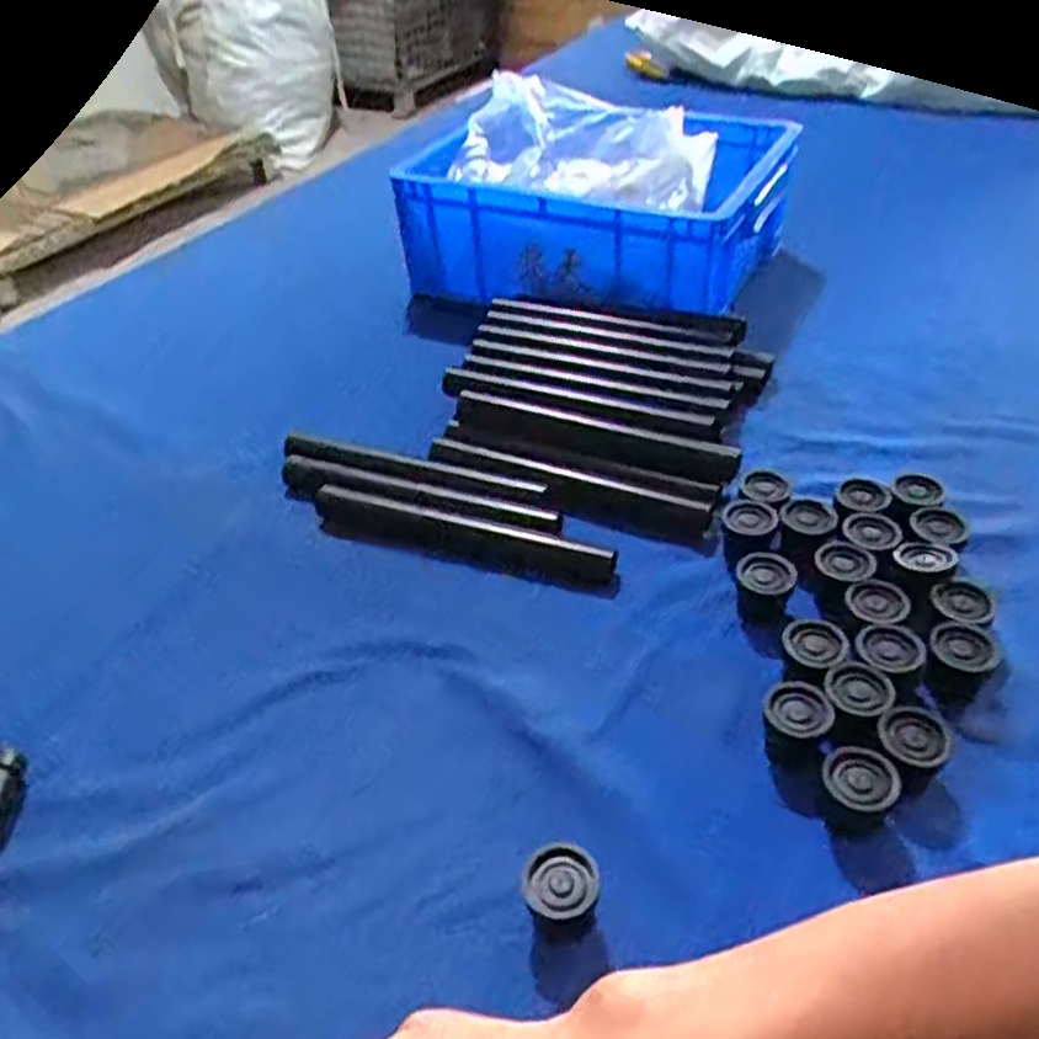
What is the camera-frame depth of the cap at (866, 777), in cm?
44.6
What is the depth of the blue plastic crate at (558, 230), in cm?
82.4
